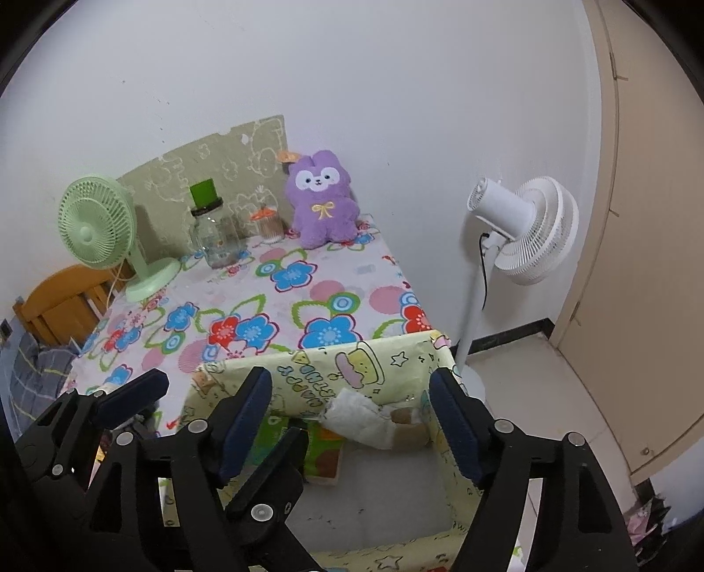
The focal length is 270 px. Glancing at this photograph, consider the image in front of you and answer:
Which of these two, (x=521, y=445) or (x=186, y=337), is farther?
(x=186, y=337)

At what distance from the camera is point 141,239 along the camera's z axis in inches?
23.20

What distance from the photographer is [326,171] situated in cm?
52.3

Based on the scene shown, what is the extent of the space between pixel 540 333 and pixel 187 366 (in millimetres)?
1479

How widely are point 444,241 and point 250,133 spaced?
60.3 centimetres

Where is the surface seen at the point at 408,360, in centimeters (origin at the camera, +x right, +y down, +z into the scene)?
(4.5, 4.5, 20.2)

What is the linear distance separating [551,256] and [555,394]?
81.0cm

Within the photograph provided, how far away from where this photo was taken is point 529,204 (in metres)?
0.51

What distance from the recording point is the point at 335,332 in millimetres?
346

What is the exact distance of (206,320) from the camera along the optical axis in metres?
0.40

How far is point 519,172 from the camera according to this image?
24.99 inches

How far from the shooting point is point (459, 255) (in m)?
0.79

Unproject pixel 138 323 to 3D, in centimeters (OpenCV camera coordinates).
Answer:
(-42.9, 4.5, 42.8)

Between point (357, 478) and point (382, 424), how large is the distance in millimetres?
53

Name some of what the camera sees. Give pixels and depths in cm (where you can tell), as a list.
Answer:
- wooden chair (61, 299)
- box (396, 357): 19.8 cm
- white floor fan (528, 229): 51.8 cm
- door (650, 219)

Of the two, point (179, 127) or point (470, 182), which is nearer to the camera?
point (179, 127)

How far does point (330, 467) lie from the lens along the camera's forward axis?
0.606 feet

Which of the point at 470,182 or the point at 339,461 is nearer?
the point at 339,461
